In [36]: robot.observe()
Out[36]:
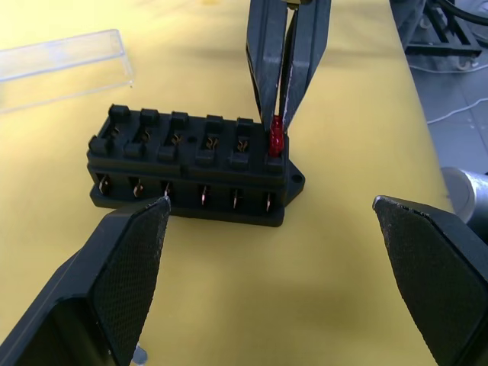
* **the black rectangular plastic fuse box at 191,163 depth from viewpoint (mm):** 133
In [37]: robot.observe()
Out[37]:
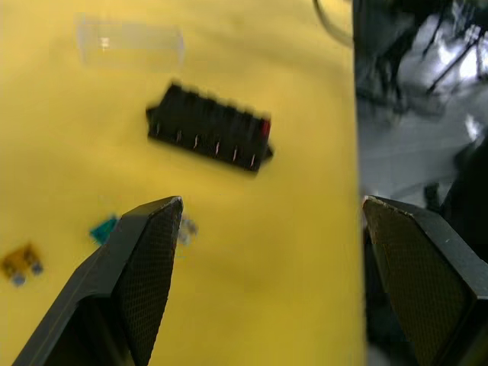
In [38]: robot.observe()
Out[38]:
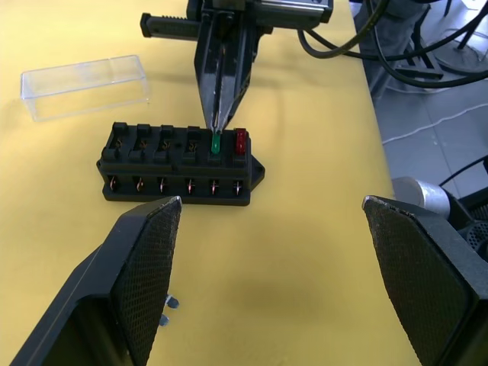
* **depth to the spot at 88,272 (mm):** 61
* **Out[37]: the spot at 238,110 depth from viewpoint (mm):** 245
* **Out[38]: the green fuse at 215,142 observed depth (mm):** 174
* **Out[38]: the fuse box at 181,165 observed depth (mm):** 173
